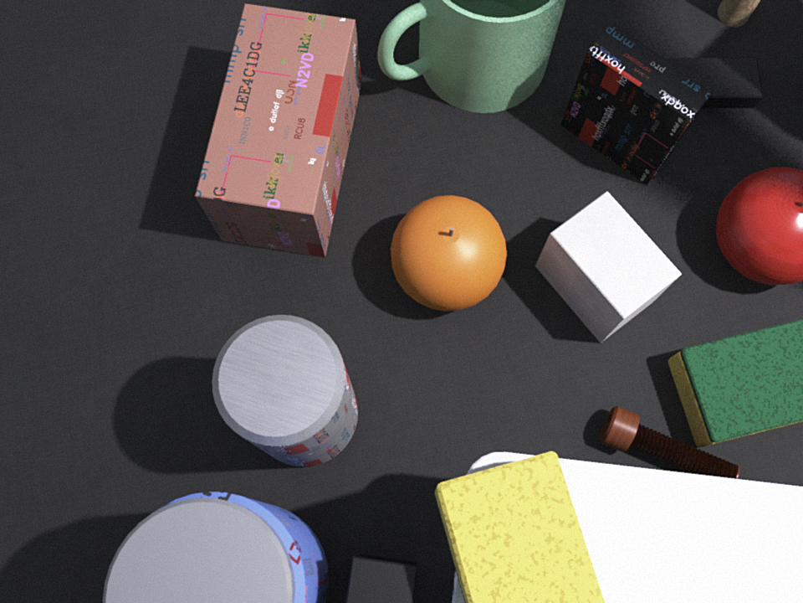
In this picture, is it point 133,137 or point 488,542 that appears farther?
point 133,137

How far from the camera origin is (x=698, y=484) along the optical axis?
16.54 inches

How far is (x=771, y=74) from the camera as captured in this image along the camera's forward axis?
0.594 meters

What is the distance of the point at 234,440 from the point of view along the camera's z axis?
1.721ft

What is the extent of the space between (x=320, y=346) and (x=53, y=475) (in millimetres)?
221

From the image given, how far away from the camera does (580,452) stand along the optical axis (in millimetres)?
521

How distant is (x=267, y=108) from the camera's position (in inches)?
19.81

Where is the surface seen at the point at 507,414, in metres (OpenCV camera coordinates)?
(0.067, 0.071, 0.528)

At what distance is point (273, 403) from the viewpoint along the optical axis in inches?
16.07

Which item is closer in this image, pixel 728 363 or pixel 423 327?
pixel 728 363

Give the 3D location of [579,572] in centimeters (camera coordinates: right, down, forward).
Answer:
(7.9, 12.0, 37.2)

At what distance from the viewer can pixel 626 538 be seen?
413mm

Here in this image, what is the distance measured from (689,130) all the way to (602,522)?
0.300m

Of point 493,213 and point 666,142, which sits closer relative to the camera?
point 666,142

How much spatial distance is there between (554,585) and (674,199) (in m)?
0.301

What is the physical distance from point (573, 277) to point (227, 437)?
23.6 cm

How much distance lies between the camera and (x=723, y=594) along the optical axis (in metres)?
0.406
